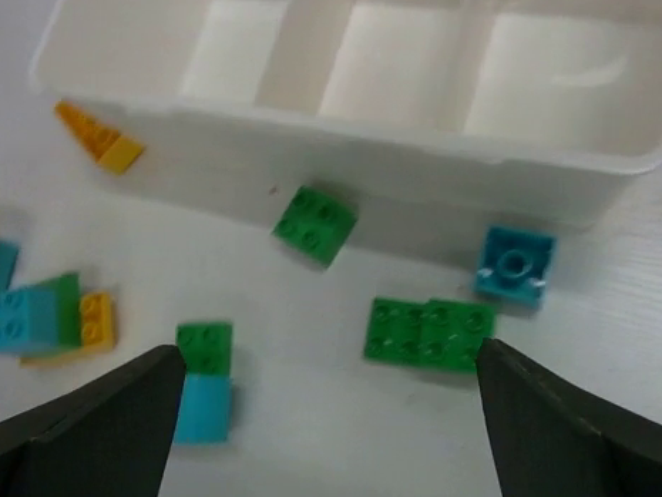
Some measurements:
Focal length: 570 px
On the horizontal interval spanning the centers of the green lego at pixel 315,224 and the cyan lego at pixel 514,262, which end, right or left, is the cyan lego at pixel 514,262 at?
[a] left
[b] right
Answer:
b
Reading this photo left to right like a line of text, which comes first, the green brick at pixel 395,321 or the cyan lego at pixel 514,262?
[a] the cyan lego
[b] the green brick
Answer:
b
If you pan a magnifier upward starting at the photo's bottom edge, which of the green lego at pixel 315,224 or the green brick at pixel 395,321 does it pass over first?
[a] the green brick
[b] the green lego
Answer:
a
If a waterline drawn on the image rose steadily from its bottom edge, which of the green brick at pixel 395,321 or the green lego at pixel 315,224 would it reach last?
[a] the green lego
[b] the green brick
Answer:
a
